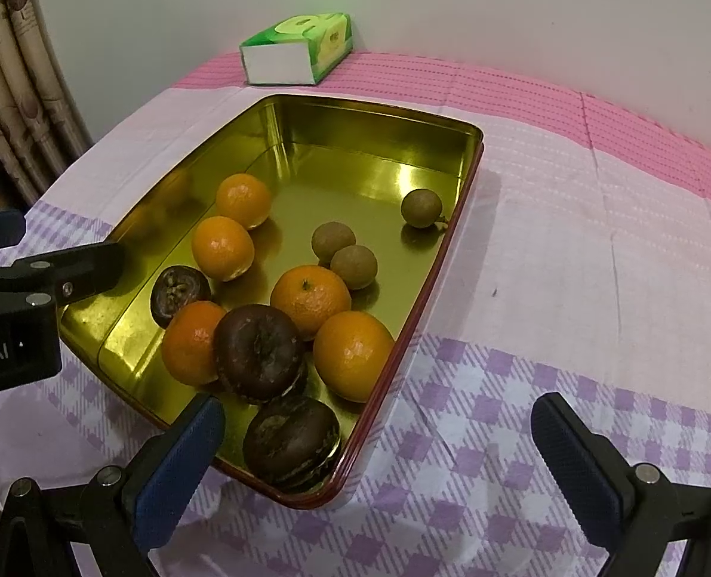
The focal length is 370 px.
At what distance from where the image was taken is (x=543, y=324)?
0.182 metres

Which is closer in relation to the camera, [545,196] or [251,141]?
[545,196]

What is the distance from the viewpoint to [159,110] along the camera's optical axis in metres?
0.392

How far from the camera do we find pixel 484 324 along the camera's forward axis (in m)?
0.185

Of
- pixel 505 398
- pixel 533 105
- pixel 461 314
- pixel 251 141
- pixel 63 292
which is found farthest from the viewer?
pixel 533 105

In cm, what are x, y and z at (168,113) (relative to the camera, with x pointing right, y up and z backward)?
(-23.6, 21.7, -37.8)

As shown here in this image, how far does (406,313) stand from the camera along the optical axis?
0.631ft

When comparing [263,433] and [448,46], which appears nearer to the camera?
[263,433]

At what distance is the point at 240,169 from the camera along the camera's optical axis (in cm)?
27.0

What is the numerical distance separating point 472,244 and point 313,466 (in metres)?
0.158

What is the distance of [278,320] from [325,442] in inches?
2.13

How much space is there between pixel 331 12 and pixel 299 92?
0.166m

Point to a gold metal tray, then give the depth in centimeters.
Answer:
[381, 142], 26.1 centimeters

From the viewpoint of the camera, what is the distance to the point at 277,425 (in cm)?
13.6

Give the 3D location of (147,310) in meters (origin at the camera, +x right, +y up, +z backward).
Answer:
(-0.130, -0.014, -0.204)

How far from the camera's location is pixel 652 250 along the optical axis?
207mm

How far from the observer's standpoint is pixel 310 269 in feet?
0.584

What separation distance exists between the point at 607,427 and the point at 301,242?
0.674 feet
